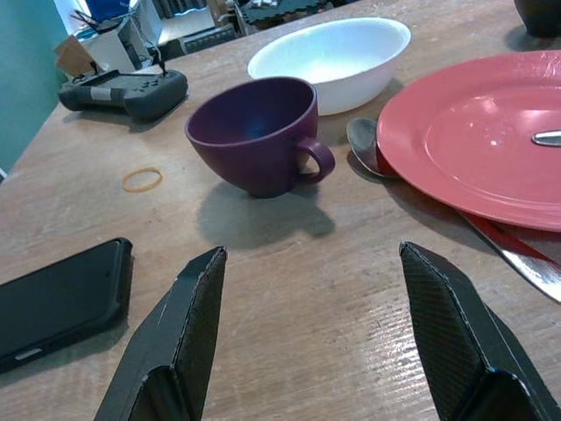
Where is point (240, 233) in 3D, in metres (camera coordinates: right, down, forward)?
(-0.030, 0.017, 0.255)

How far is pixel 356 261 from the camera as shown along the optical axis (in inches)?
8.30

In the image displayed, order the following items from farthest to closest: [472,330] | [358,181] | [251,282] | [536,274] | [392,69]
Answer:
1. [392,69]
2. [358,181]
3. [251,282]
4. [536,274]
5. [472,330]

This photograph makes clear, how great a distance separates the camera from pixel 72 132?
0.507 meters

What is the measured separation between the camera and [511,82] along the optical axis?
0.964 feet

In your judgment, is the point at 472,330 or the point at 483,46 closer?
the point at 472,330

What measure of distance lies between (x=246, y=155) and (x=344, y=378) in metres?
0.140

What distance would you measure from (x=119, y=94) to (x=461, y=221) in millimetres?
447

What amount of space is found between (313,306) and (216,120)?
0.577 ft

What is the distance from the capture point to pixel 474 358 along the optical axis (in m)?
0.067

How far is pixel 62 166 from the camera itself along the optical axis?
431 mm

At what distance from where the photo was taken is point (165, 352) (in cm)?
6.7

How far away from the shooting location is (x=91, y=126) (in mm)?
501

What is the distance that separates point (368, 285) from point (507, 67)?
242 millimetres

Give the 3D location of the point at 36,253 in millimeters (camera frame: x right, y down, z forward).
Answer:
(-211, 38, 304)

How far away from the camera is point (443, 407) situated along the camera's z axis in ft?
0.252

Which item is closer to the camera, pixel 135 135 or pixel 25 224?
pixel 25 224
